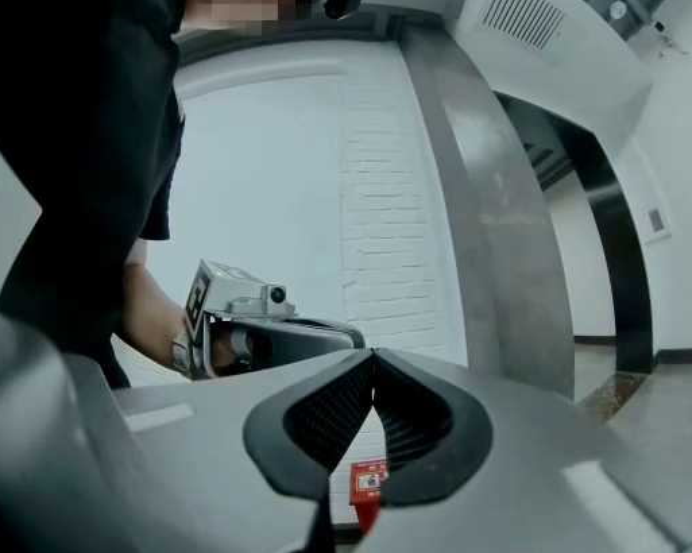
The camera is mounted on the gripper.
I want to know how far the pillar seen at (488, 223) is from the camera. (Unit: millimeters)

534 millimeters.

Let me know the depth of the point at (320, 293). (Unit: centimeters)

76.0 centimeters.

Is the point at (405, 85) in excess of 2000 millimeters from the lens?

No.

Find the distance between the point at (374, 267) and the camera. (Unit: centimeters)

76.4 centimeters.

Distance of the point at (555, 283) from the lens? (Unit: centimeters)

49.6 centimeters.

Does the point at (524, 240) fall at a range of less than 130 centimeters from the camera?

Yes.

